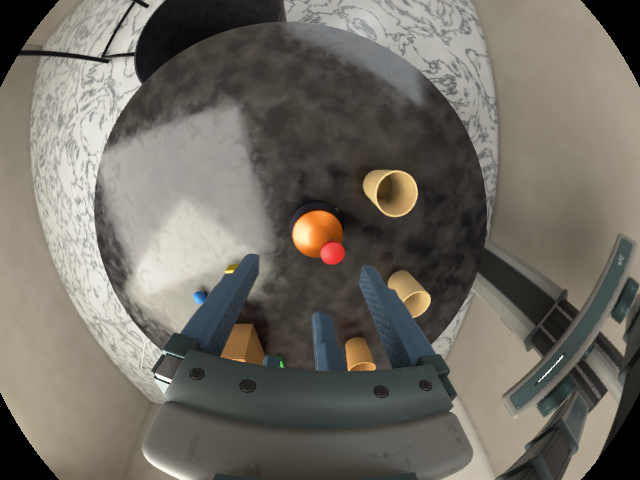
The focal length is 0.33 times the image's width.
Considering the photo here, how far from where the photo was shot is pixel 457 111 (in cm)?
95.7

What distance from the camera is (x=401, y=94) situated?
12.34 inches

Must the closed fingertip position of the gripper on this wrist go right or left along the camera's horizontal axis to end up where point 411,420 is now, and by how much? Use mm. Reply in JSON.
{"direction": "right", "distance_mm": 32}

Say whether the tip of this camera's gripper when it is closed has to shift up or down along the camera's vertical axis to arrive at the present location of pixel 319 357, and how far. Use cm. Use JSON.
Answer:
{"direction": "down", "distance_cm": 6.0}

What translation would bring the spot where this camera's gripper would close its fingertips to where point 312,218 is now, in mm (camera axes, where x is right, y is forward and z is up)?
(-4, 174, 58)

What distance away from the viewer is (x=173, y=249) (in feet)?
1.319

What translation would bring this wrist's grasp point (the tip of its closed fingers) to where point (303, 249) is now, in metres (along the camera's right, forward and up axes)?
(-0.020, 0.195, 0.007)

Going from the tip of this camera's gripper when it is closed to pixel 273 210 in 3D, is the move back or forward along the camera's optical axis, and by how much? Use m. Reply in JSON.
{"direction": "forward", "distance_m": 0.220}

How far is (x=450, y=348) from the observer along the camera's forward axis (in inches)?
70.84

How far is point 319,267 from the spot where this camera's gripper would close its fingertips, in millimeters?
274

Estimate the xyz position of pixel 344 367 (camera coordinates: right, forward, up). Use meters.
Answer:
(0.017, 0.132, -0.090)

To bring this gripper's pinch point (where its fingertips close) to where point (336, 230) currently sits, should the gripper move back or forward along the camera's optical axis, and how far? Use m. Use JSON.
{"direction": "forward", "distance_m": 0.184}

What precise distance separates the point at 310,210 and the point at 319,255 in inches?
3.11

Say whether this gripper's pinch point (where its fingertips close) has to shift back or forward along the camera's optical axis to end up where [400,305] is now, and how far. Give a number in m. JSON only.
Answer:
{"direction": "back", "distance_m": 0.054}

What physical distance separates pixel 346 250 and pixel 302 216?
9.1 centimetres

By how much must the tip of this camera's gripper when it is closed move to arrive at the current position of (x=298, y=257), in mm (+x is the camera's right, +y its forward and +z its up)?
(-36, 260, -12)

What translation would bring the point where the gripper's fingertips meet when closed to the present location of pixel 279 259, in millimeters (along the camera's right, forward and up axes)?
(-74, 259, -16)

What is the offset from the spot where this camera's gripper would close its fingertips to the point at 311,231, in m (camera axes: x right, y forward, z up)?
(-0.006, 0.175, 0.037)

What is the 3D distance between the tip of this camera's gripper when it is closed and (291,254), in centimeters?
26.2

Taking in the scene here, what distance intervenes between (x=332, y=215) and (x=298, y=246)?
0.078m
